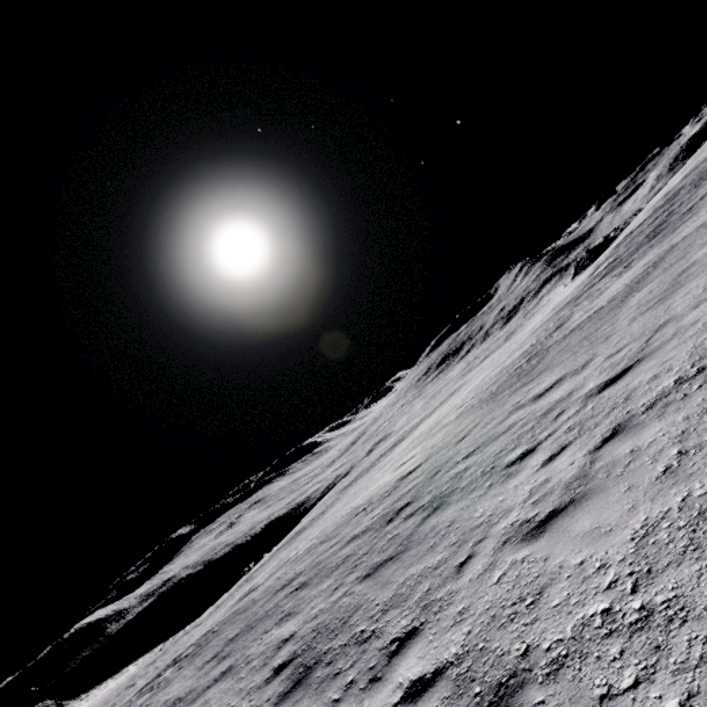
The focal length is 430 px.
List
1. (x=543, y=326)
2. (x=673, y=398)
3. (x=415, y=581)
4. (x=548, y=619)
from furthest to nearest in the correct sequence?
(x=543, y=326)
(x=415, y=581)
(x=673, y=398)
(x=548, y=619)

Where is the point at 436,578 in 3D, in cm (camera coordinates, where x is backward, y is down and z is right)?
(-614, 329, 121)

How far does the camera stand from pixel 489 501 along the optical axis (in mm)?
7319

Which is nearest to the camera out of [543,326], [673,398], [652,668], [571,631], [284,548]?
[652,668]

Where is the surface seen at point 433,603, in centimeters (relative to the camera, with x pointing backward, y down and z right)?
(-557, 331, 106)

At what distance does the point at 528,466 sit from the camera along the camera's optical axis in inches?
293

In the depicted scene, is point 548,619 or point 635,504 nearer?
point 548,619

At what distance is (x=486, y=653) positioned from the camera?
3916mm

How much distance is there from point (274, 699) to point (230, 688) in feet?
8.12

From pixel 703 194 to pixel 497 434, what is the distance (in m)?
21.0

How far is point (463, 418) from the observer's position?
1667 cm

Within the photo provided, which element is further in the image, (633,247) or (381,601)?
(633,247)

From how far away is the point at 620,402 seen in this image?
22.5 ft

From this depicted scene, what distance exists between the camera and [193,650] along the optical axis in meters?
14.2

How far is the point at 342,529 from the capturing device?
46.3 feet

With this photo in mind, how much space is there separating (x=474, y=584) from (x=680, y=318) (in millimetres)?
6713

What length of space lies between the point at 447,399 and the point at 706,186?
4005 centimetres

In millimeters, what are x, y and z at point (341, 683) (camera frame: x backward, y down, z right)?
(-5413, 4258, -149)

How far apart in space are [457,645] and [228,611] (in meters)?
15.6

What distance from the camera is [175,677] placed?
1197 cm

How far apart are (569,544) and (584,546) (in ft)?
0.75

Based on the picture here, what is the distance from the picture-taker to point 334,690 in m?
5.38

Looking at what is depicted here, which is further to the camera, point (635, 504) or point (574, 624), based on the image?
point (635, 504)
